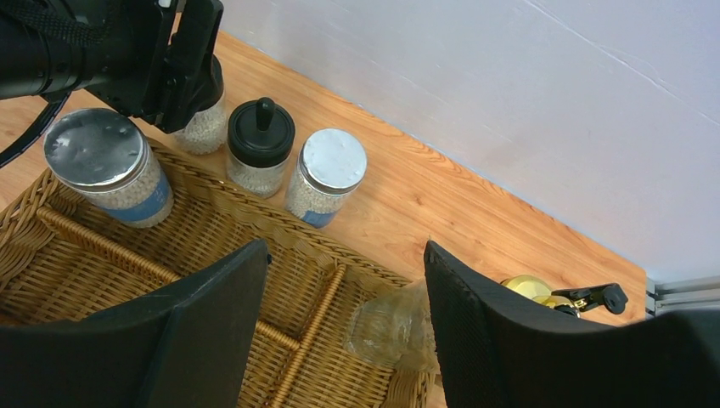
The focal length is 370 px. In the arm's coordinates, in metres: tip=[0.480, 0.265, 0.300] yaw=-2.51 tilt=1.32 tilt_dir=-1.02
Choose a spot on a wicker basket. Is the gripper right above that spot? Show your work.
Wicker basket: at (81, 263)
Going straight down, the gripper lands at: (274, 325)
Offset right in the image ≈ -0.188 m
Offset up in the image ≈ 0.047 m
Image right, in the arm's axes = (cos(yaw), sin(yaw)) = (cos(-2.51), sin(-2.51)) = (-0.807, -0.590)
Image up, in the arm's axes = (-sin(yaw), cos(yaw)) = (0.590, -0.807)
Move = offset right × image right + offset up × image up = -0.188 × (-0.807, -0.590) + 0.047 × (0.590, -0.807) = (0.179, 0.073) m
New position = tip + move = (0.480, 0.265) + (0.179, 0.073) = (0.659, 0.338) m
Length of the move = √(0.179² + 0.073²) = 0.193 m
Lined up (within 0.02 m)? 0.193 ≥ 0.02, so no
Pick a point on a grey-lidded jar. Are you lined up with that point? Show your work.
Grey-lidded jar: at (101, 159)
Going straight down, the gripper lands at: (274, 325)
Offset right in the image ≈ -0.139 m
Offset up in the image ≈ 0.082 m
Image right, in the arm's axes = (cos(yaw), sin(yaw)) = (cos(-2.51), sin(-2.51)) = (-0.807, -0.590)
Image up, in the arm's axes = (-sin(yaw), cos(yaw)) = (0.590, -0.807)
Move = offset right × image right + offset up × image up = -0.139 × (-0.807, -0.590) + 0.082 × (0.590, -0.807) = (0.161, 0.016) m
New position = tip + move = (0.480, 0.265) + (0.161, 0.016) = (0.641, 0.281) m
Length of the move = √(0.161² + 0.016²) = 0.162 m
Lined up (within 0.02 m)? 0.162 ≥ 0.02, so no
